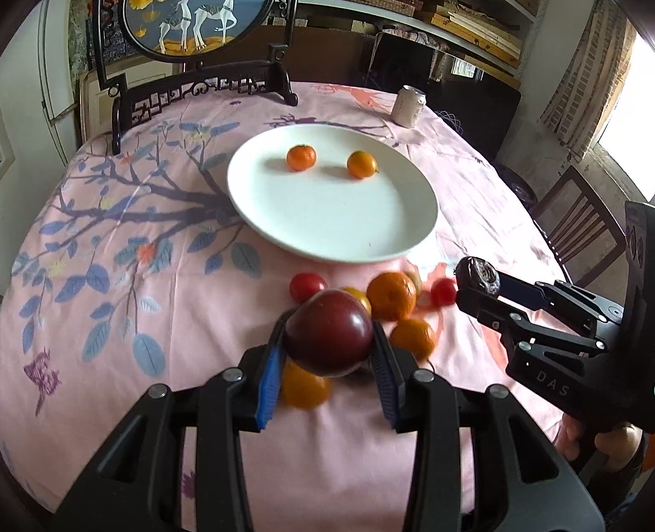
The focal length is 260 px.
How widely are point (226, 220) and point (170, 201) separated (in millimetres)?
87

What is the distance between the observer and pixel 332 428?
16.7 centimetres

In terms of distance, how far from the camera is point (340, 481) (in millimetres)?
141

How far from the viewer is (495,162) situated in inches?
51.11

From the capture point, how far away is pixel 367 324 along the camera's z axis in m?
0.11

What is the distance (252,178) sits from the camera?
11.31 inches

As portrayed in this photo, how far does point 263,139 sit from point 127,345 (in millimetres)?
293

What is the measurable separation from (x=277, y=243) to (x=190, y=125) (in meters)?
0.34

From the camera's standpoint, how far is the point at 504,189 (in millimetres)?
418

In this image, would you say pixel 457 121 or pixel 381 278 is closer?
pixel 381 278

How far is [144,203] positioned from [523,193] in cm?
160.4

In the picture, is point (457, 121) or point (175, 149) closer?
point (175, 149)

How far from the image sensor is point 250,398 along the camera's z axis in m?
0.07

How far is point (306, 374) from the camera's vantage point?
16.1 centimetres

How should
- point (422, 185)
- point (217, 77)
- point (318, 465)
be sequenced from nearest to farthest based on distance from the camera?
point (318, 465), point (422, 185), point (217, 77)

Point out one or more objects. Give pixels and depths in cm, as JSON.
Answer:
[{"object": "dark red plum", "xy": [329, 333], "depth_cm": 9.9}, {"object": "white oval plate", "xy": [327, 230], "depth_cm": 27.1}]

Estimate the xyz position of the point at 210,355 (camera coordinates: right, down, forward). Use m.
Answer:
(-0.093, 0.072, 0.182)

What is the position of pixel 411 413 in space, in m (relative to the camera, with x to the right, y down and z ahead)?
(0.025, 0.043, 0.064)
